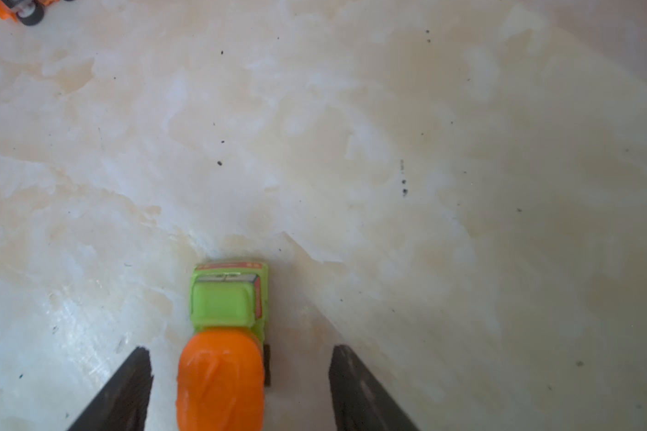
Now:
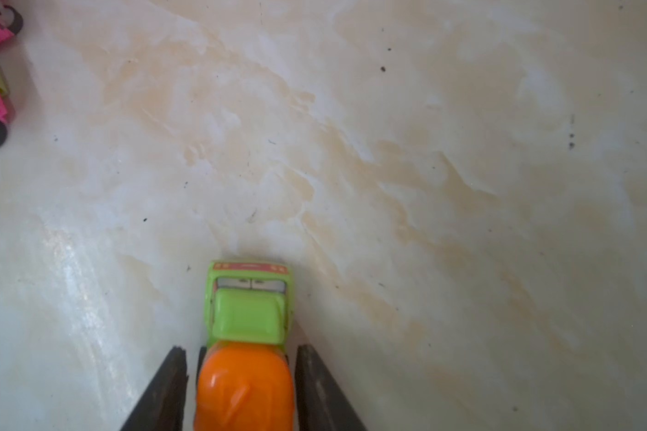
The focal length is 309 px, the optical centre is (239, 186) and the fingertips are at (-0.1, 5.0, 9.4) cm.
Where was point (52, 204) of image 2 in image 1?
out of view
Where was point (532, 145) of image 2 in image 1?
[368, 201]
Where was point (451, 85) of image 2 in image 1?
[285, 162]
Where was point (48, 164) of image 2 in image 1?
out of view
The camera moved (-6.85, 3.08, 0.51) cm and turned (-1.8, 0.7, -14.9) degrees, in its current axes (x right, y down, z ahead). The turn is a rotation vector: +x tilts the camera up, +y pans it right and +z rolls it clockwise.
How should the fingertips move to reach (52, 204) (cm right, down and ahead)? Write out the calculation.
In image 1: out of view, so can't triangulate
Depth by eye ≈ 12.4 cm
Right of the camera = (x - centre x) * depth / focal length = (52 - 239) * 12.4 / 309 = -7.5 cm
Down from the camera = (y - centre y) * depth / focal length = (204 - 186) * 12.4 / 309 = 0.7 cm
Offset = (right, down, depth) - fingertips = (-7.5, 0.7, 12.4) - (-0.1, 5.0, 9.4) = (-7.4, -4.3, 3.0) cm
Between the fingers? no
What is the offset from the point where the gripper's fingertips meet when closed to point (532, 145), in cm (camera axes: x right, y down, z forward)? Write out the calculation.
In image 1: (368, 201)
Lens distortion: small
Corrected for the turn = (368, 201) rotated by (1.8, -0.7, 14.9) degrees = (356, 223)
Parallax in x = 356 - 532 = -176 px
Pixels from centre = 356 - 239 = 117 px
Depth = (focal length * move right - pixels from centre * move ahead) / parallax = (309 * (-6.85) - 117 * 0.51) / (-176) = (-2116.65 - 59.67) / (-176) = -2176.32 / (-176) = 12.4 cm
Right of the camera ≈ 11.8 cm
Down from the camera ≈ -1.5 cm
Offset = (right, down, depth) - fingertips = (11.8, -1.5, 12.4) - (-0.1, 5.0, 9.4) = (11.9, -6.5, 3.0) cm
Between the fingers? no
